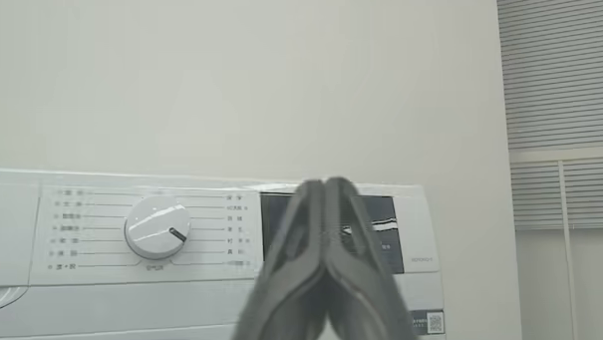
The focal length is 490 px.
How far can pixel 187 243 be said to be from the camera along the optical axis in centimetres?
45.9

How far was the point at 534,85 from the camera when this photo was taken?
4.795ft

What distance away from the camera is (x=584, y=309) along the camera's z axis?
4.798 ft

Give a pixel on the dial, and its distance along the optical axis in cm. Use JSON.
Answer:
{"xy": [154, 226], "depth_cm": 44.7}

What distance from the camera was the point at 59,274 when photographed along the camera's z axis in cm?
42.8

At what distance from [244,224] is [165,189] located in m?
0.08

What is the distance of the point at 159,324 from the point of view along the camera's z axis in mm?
441

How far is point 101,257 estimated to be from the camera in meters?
0.44

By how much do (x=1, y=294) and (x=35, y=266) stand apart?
0.03 meters

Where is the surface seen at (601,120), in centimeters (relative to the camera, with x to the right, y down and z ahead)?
(89.7, -14.9, 137.6)

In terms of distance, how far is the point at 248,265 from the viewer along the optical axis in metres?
0.47

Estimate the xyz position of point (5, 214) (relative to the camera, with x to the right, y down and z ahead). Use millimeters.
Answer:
(-249, 38, 428)

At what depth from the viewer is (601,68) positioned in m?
1.38
